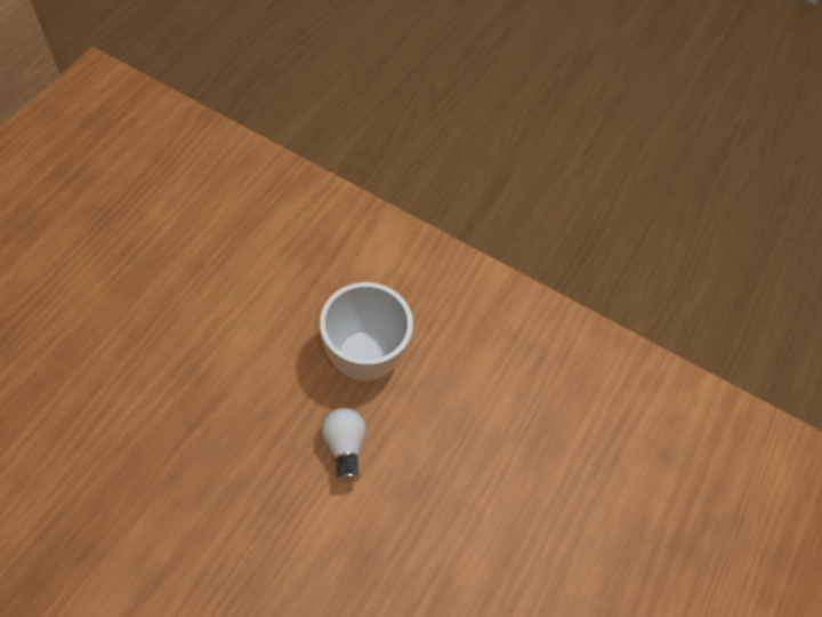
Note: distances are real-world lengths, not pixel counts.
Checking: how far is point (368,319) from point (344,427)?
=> 4 inches
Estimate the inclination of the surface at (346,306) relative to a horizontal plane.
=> 82°
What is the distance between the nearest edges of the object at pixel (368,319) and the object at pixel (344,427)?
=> 1 inch
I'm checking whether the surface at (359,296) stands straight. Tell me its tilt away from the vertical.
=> 4°
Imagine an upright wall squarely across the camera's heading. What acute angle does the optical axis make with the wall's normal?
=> 60°
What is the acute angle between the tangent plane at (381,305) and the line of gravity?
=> 8°
